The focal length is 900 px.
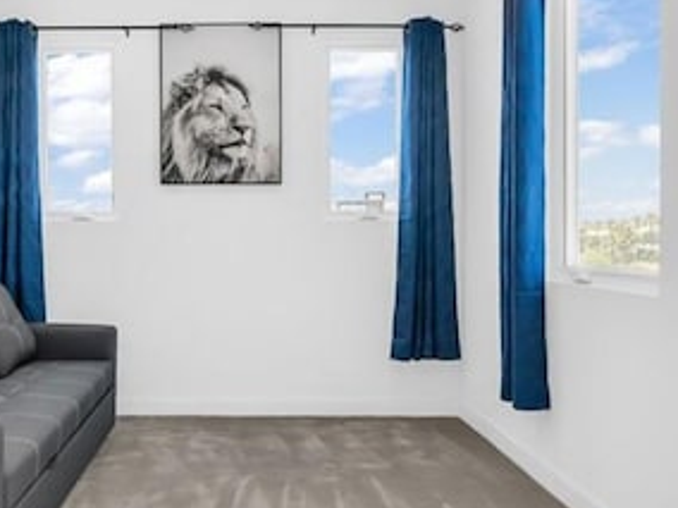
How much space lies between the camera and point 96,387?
450cm

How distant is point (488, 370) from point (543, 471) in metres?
1.13

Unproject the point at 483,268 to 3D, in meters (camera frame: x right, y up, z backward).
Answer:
(0.86, -0.09, -5.56)

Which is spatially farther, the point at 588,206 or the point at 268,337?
the point at 268,337

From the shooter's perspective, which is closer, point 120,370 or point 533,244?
point 533,244

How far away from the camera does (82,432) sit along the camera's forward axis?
13.4ft

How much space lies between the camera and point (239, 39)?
5.88m

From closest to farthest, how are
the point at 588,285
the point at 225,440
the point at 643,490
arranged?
the point at 643,490
the point at 588,285
the point at 225,440

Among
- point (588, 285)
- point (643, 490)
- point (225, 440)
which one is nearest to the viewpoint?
point (643, 490)

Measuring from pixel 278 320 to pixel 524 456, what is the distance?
6.38ft

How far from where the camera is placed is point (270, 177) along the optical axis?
5894 millimetres

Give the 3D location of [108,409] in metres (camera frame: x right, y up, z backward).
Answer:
(-1.32, -0.89, -4.96)

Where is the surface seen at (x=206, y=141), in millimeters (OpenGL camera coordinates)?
(-875, 731, -5861)

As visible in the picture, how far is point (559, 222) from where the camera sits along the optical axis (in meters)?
4.37

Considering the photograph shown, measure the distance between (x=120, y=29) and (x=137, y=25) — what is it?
115 millimetres

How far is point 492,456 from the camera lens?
16.1ft

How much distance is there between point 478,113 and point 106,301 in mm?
2642

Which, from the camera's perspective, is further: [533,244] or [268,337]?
[268,337]

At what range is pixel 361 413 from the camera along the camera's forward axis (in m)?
5.96

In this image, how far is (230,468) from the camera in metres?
4.47

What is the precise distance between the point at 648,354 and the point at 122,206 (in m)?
3.60

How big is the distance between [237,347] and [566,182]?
250 centimetres

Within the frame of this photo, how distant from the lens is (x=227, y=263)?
5888mm
